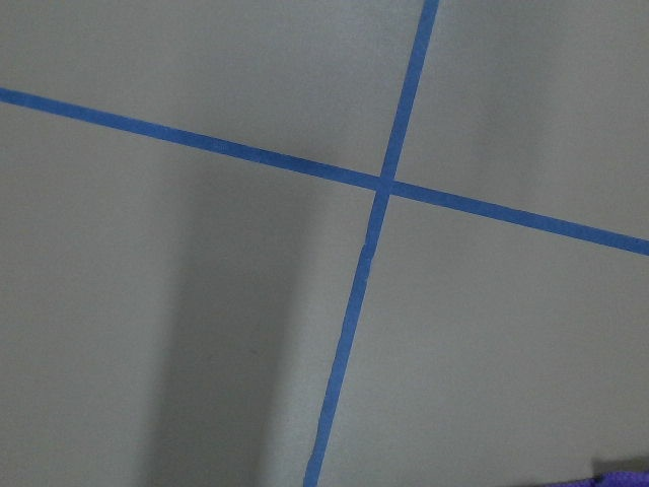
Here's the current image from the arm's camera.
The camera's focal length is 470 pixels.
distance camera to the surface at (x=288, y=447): 344 millimetres.
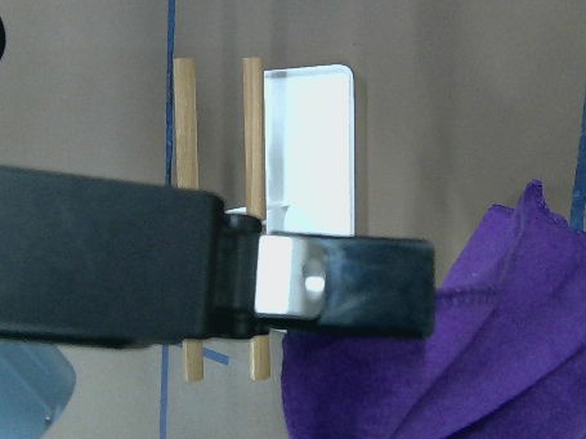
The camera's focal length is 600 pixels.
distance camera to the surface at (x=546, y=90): 411 millimetres.
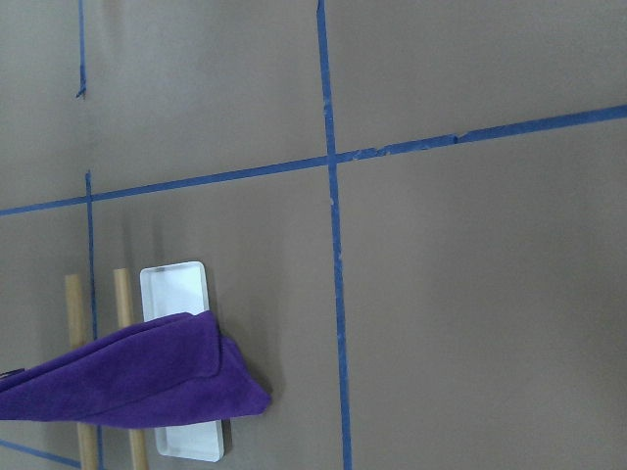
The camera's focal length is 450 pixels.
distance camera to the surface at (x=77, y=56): 686 millimetres.
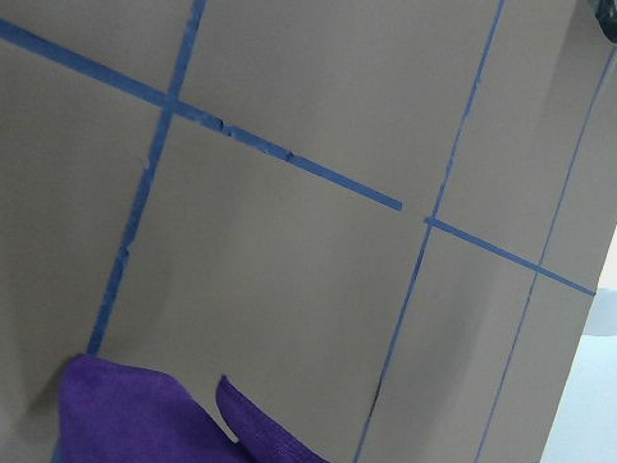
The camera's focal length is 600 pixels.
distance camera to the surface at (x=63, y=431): 393 millimetres.
